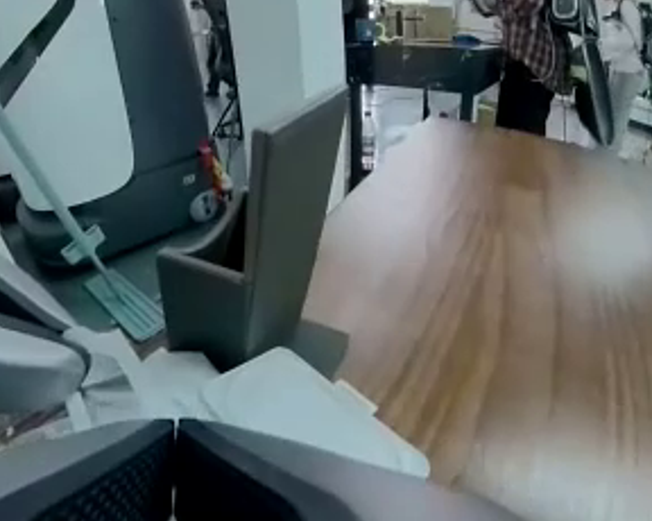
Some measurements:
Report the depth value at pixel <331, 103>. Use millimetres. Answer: It's roughly 136 millimetres from the lens.
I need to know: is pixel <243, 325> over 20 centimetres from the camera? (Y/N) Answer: N
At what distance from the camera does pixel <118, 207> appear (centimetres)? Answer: I'd say 89.6 centimetres.
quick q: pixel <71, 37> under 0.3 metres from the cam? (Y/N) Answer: N
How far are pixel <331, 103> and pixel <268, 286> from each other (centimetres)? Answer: Estimated: 8.1 centimetres.
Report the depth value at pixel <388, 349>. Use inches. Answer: Approximately 9.5 inches.
